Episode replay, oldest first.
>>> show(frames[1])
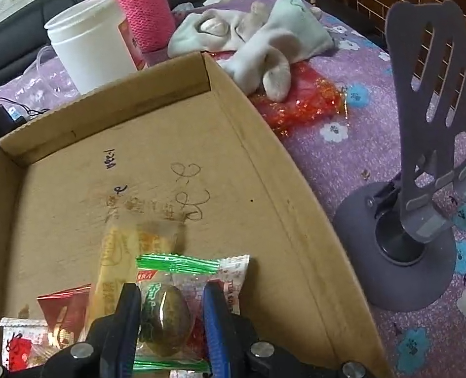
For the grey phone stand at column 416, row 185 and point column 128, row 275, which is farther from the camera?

point column 128, row 275

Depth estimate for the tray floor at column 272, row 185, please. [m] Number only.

0.172

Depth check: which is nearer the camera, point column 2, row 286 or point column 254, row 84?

point column 2, row 286

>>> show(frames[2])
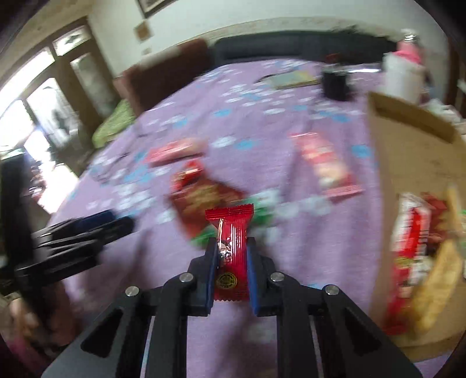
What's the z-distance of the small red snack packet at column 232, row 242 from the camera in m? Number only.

0.113

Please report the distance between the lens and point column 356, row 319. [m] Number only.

0.045

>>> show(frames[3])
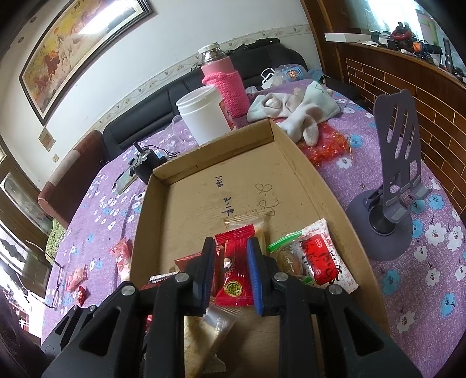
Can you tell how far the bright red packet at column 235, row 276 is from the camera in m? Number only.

0.126

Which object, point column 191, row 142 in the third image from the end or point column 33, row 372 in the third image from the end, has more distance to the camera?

point column 191, row 142 in the third image from the end

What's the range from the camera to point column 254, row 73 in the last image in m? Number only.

1.085

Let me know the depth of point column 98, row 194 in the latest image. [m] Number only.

0.465

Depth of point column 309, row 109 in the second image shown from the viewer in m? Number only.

0.231

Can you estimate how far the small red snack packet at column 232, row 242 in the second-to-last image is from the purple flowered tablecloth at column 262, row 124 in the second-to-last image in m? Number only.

0.183

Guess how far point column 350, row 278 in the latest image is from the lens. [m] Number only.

0.102

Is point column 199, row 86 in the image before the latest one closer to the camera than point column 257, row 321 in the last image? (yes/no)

no

